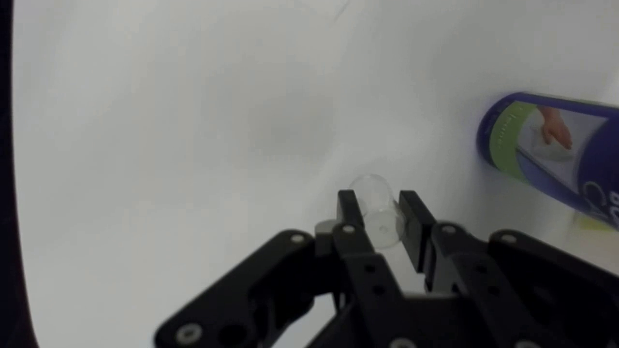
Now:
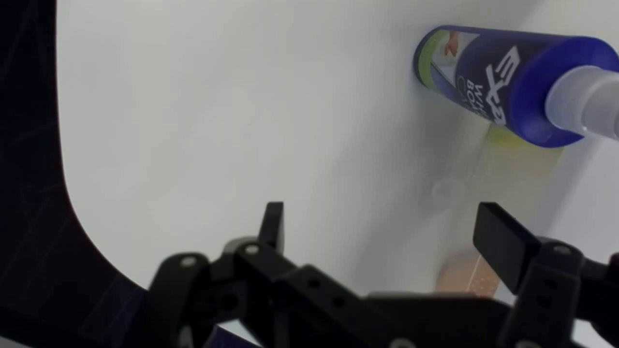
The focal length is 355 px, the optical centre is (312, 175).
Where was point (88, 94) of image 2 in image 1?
[56, 226]
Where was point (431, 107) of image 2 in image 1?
[503, 191]
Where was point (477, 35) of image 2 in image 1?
[601, 119]
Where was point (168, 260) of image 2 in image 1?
on the gripper
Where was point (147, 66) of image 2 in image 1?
[134, 183]
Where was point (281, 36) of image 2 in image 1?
[308, 126]
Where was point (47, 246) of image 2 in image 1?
hidden
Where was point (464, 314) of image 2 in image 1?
on the gripper
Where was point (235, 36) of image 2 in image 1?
[248, 132]
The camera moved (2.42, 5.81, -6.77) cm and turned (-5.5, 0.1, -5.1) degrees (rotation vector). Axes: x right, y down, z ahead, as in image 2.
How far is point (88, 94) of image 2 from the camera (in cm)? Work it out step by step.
Same point in image 1: (56, 226)
Lens distortion: small
Corrected for the turn = (56, 226) rotated by (5.5, -0.1, 5.1) degrees = (55, 169)
Disparity in y = 169 - 94 = 75 px
Pixels from centre = 169 - 175 = -6 px
Depth = (focal length * move down - pixels from centre * move ahead) / disparity = (355 * 5.81 - (-6) * (-6.77)) / 75 = (2062.55 - 40.62) / 75 = 2021.93 / 75 = 27.0 cm
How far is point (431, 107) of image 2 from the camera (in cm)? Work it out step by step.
Same point in image 1: (503, 191)
Lens distortion: small
Corrected for the turn = (503, 191) rotated by (5.5, -0.1, 5.1) degrees = (501, 174)
Disparity in x = 501 - 431 = 70 px
Pixels from centre = 501 - 312 = 189 px
Depth = (focal length * move right - pixels from centre * move ahead) / disparity = (355 * 2.42 - 189 * (-6.77)) / 70 = (859.1 - (-1279.53)) / 70 = 2138.63 / 70 = 30.6 cm
